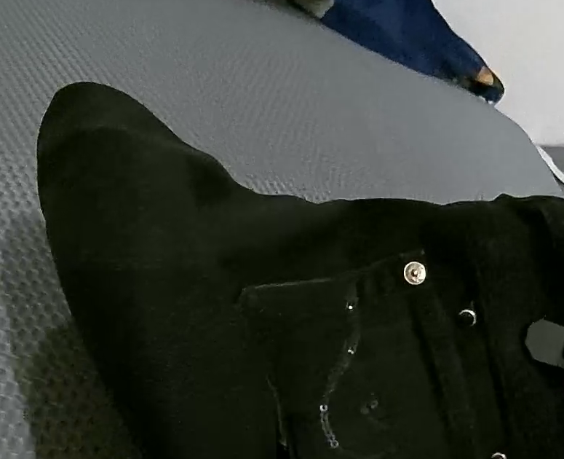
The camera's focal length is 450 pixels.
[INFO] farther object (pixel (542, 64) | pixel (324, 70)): Pixel (542, 64).
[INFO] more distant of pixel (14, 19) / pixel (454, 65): Pixel (454, 65).
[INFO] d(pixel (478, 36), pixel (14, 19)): 65.1 centimetres.
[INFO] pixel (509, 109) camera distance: 78.8 centimetres.
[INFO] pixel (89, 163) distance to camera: 11.9 centimetres.
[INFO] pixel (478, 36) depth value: 63.4 centimetres.
